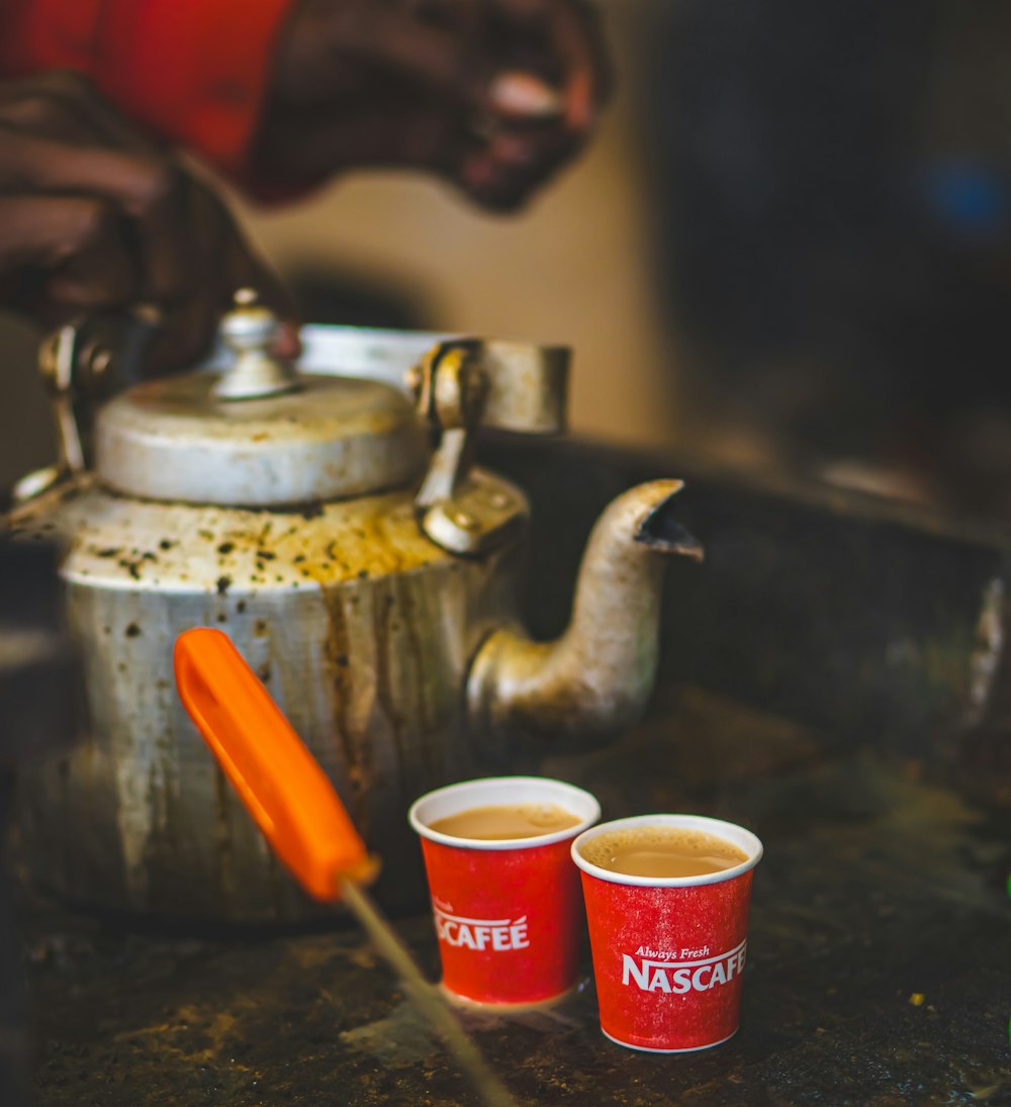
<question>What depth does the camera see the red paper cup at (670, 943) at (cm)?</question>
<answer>The red paper cup at (670, 943) sits about 62.7 centimetres away.</answer>
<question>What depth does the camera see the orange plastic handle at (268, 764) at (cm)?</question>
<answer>The orange plastic handle at (268, 764) sits about 58.7 centimetres away.</answer>
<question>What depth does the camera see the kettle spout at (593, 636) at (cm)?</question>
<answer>The kettle spout at (593, 636) sits about 71.4 centimetres away.</answer>
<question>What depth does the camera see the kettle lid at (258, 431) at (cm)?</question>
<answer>The kettle lid at (258, 431) sits about 72.6 centimetres away.</answer>
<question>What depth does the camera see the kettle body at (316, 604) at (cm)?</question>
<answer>The kettle body at (316, 604) sits about 70.2 centimetres away.</answer>
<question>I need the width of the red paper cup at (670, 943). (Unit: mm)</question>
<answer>49 millimetres</answer>
